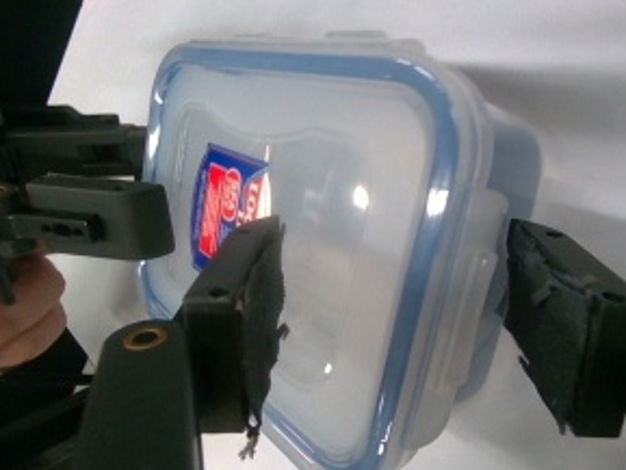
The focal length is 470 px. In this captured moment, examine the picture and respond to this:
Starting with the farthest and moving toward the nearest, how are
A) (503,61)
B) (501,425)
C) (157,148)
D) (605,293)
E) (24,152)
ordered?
(24,152), (157,148), (503,61), (501,425), (605,293)

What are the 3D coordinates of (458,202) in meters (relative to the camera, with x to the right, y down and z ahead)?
(0.021, -0.005, 0.066)

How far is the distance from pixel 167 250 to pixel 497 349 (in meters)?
0.096

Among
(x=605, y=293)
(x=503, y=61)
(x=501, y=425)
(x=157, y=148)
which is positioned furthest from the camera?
(x=157, y=148)

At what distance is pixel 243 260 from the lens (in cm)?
7.7

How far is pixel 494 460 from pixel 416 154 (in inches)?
3.67

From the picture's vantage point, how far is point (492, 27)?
14.6cm

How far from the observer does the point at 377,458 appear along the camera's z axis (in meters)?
0.078

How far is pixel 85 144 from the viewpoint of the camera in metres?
0.195

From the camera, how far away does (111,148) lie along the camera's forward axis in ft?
0.656

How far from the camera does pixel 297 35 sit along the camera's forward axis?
219 millimetres

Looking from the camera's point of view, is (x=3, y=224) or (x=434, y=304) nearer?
(x=434, y=304)

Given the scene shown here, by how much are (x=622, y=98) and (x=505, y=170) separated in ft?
0.111

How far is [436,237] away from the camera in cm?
6.7

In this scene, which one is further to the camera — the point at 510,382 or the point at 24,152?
the point at 24,152

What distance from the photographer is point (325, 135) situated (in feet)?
0.284

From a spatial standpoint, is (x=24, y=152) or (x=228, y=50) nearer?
(x=228, y=50)

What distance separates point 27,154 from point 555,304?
200mm

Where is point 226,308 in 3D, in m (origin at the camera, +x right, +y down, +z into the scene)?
(-0.012, 0.010, 0.067)

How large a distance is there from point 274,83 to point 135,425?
7.3cm

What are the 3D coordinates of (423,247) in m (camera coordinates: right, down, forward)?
(0.016, 0.002, 0.068)

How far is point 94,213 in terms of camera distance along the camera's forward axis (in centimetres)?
13.9

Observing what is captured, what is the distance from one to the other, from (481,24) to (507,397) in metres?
0.115
